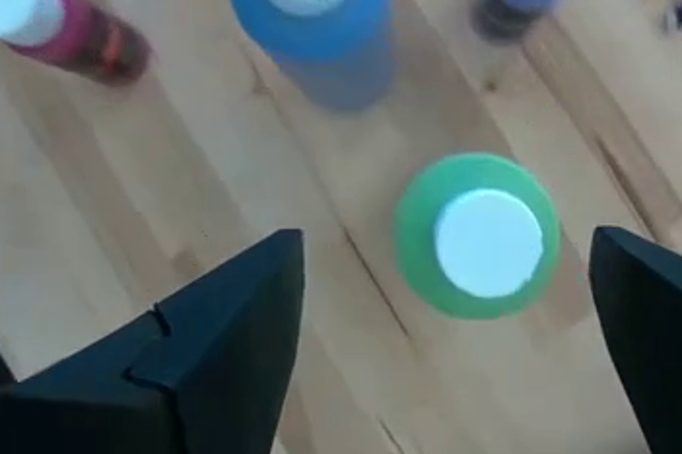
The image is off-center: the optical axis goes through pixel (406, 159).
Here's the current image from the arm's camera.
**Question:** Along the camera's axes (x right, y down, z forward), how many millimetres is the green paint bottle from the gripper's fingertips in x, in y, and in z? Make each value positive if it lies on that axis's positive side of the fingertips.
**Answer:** (8, 1, 51)

